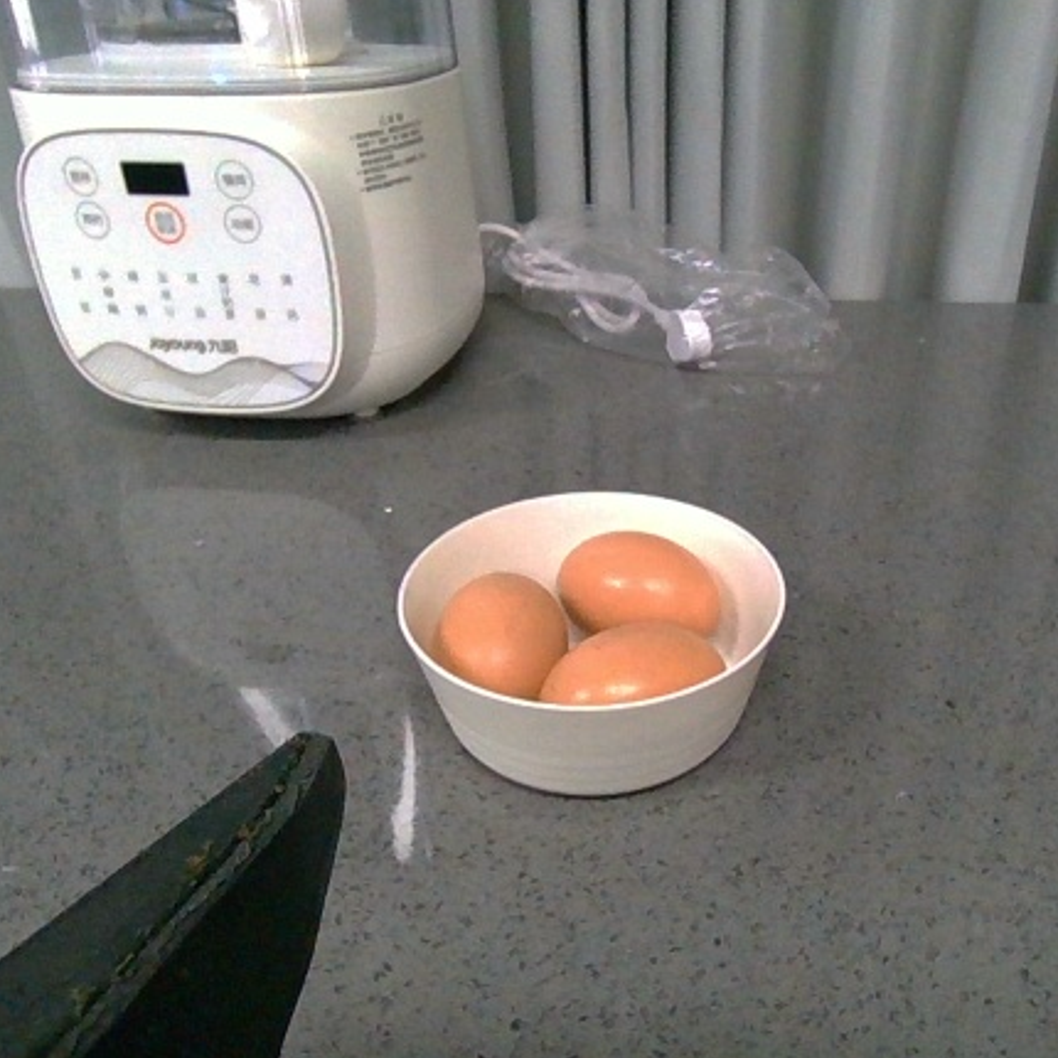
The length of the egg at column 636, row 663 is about 0.05 meters.
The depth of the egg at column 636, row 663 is 0.27 meters.
